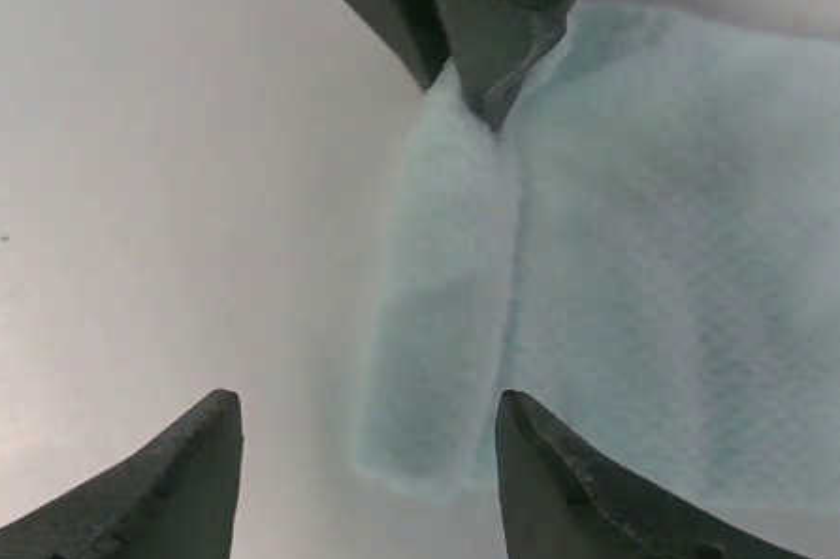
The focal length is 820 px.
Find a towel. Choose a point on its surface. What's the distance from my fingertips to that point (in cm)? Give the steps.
Where the fingertips would meet: at (369, 405), depth ≈ 14.9 cm
Towel: at (797, 303), depth ≈ 20.8 cm
Forward = object depth - fingertip depth = 20.8 - 14.9 = 5.9 cm
Right of the fingertips ≈ 11.0 cm
Down from the fingertips ≈ -1.9 cm
Distance = √(forward² + right² + down²) = √(5.9² + 11.0² + (-1.9)²) = 12.6 cm
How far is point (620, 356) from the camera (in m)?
0.205
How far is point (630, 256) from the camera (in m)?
0.204
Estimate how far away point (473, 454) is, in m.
0.202
